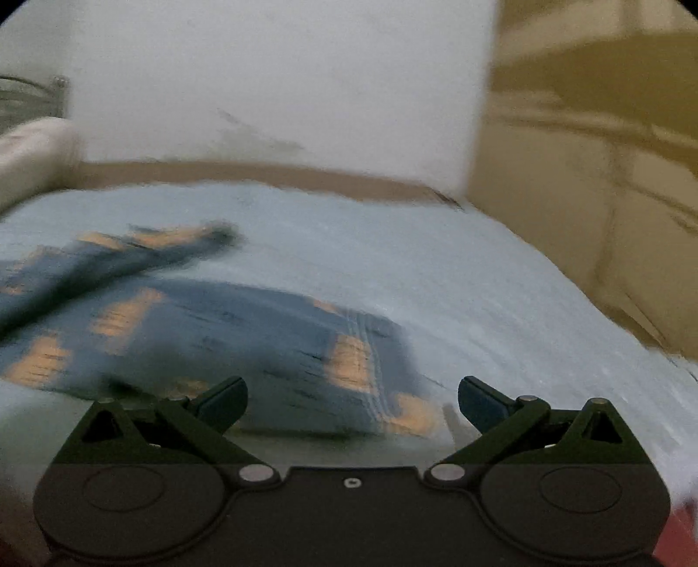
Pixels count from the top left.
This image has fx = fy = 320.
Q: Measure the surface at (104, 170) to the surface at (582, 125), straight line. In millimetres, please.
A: Approximately 1714 mm.
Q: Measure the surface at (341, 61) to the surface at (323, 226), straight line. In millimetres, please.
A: Approximately 1087 mm.
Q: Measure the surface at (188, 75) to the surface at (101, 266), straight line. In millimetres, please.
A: Approximately 1411 mm.
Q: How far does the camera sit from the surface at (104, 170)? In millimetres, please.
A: Approximately 1045 mm.
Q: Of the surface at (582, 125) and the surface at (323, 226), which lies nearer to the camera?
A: The surface at (323, 226).
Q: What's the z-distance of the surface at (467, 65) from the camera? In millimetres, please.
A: Approximately 1055 mm.
